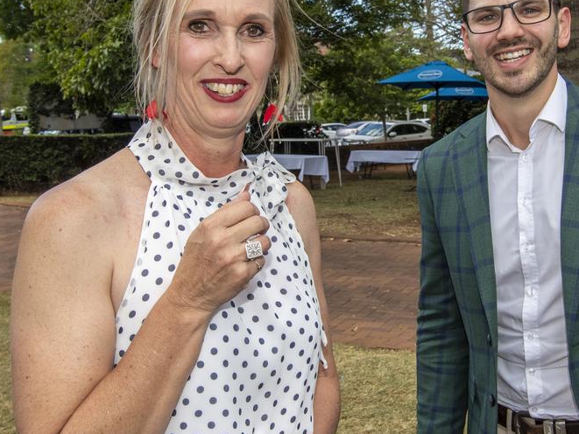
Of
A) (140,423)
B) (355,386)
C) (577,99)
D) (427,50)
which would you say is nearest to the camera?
(140,423)

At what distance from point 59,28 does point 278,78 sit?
59.8 ft

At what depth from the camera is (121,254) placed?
5.01 ft

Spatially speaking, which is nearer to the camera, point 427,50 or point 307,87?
point 307,87

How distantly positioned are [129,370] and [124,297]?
15cm

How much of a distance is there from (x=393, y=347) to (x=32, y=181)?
14.4m

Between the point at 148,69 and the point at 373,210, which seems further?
the point at 373,210

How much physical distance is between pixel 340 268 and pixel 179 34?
7.45 meters

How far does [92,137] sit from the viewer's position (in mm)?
17939

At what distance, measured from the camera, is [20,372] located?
1.45 metres

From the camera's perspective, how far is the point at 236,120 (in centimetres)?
169

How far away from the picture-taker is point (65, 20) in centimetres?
1717

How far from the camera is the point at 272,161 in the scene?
2022 millimetres

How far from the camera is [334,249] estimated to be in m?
10.2

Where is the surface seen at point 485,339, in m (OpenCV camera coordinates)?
(0.55, 0.35, 2.11)

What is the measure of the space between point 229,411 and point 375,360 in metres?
4.15

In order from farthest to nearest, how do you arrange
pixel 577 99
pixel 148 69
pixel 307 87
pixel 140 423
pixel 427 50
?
1. pixel 427 50
2. pixel 307 87
3. pixel 577 99
4. pixel 148 69
5. pixel 140 423

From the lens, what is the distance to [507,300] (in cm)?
207

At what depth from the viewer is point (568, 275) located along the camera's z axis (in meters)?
1.92

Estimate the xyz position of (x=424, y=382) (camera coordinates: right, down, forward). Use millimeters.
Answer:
(421, 517, 2361)

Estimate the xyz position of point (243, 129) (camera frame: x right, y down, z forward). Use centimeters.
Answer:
(-11, -20, 178)

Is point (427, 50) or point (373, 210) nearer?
point (373, 210)

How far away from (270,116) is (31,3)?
68.4 ft
